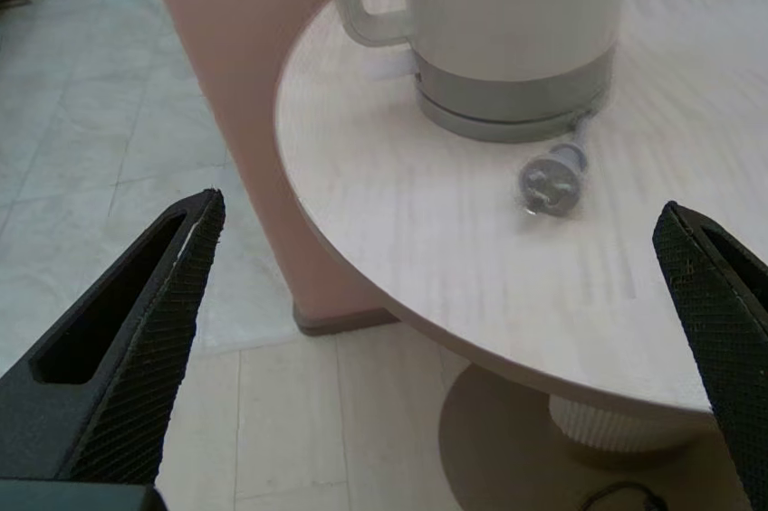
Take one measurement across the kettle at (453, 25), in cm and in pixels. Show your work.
True size ≈ 16.8 cm
Opposite edges: (343, 25), (619, 25)
Size in pixels = 619 - 343 = 276 px
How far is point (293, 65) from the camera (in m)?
0.499
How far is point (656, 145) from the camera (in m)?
0.385
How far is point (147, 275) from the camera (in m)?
0.101
